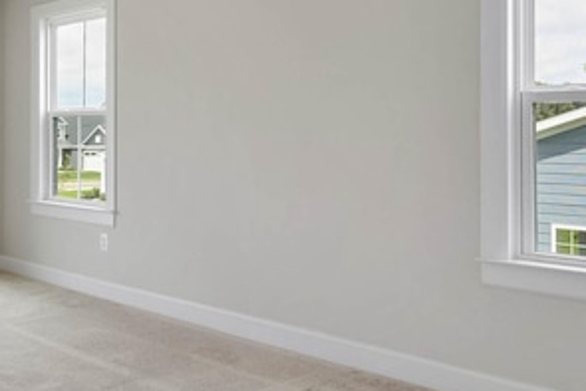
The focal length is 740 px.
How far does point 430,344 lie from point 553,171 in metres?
0.96

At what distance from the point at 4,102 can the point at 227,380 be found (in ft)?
12.2

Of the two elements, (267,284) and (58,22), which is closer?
(267,284)

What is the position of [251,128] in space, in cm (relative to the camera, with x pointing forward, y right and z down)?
(433, -25, -39)

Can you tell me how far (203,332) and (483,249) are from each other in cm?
180

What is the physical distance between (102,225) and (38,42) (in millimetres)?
1671

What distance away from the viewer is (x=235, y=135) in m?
4.42

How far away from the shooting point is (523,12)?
3.41 metres

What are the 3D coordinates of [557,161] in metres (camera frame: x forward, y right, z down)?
(3.38, 1.09, -0.15)

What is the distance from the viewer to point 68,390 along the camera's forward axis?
11.0ft

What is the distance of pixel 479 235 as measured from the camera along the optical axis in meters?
3.49

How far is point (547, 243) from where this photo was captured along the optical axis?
342 centimetres

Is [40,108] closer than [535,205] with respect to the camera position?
No

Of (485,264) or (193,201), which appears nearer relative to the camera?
(485,264)

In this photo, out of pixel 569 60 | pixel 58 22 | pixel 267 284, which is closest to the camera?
pixel 569 60

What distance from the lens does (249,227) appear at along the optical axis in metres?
4.37

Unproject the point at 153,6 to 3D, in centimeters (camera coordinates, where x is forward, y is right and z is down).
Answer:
(482, -93, -126)

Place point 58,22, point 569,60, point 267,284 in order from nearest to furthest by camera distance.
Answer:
point 569,60
point 267,284
point 58,22

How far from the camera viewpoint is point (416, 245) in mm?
3693

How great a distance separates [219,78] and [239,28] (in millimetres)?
326

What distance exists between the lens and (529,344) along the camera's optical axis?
3.38 meters

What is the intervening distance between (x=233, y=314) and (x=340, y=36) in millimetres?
1734

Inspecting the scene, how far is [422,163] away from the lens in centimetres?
366
